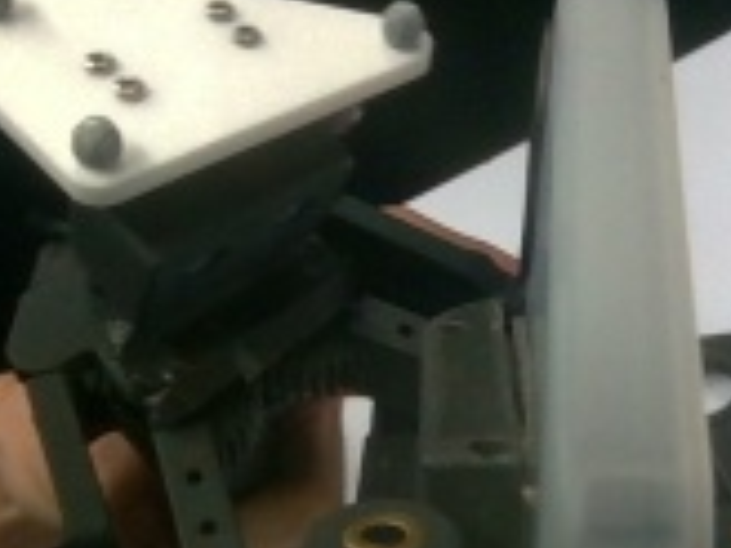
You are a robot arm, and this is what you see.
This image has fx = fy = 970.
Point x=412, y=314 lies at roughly 201 mm from the camera.
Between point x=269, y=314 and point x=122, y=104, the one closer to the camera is point x=122, y=104.
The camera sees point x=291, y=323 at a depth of 192 mm.
